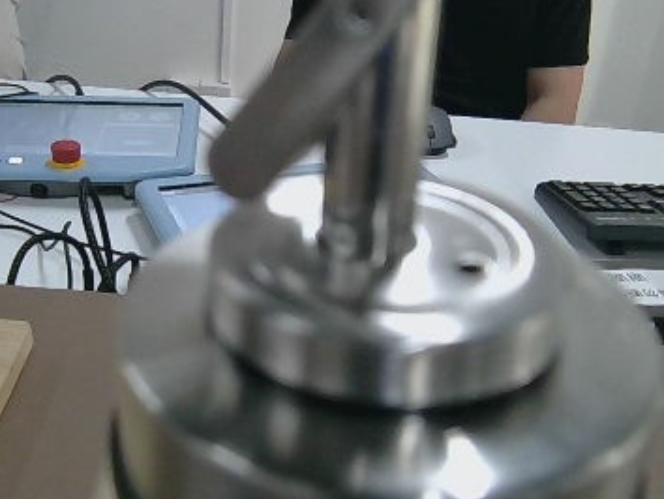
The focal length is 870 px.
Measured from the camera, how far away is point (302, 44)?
0.479 feet

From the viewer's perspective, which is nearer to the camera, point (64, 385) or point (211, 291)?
point (211, 291)

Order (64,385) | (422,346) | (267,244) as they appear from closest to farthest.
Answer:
(422,346), (267,244), (64,385)

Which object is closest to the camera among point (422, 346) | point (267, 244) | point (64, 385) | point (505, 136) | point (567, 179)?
point (422, 346)

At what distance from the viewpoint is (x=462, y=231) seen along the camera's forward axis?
187mm

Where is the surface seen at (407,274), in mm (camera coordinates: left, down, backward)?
(-14, 5, -169)

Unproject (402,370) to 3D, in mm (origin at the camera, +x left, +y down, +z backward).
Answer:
(-12, 21, -152)

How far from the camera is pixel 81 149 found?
34.28 inches

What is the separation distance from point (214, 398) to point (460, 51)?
4.153 feet

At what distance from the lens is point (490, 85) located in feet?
4.56

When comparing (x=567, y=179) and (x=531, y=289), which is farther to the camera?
(x=567, y=179)

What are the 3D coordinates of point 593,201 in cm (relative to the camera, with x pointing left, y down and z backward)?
(-25.7, -4.8, -88.5)

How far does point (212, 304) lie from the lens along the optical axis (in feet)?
0.56

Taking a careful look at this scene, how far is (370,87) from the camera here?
14.9 cm

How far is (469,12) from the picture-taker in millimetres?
1337

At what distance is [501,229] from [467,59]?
1226mm

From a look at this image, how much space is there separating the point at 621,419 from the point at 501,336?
0.04m

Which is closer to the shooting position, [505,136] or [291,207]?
[291,207]

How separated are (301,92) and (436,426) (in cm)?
6.5

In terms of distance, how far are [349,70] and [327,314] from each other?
0.141 feet

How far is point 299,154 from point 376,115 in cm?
1.5

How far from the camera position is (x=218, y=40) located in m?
2.36

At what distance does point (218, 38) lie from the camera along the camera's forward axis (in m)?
2.35
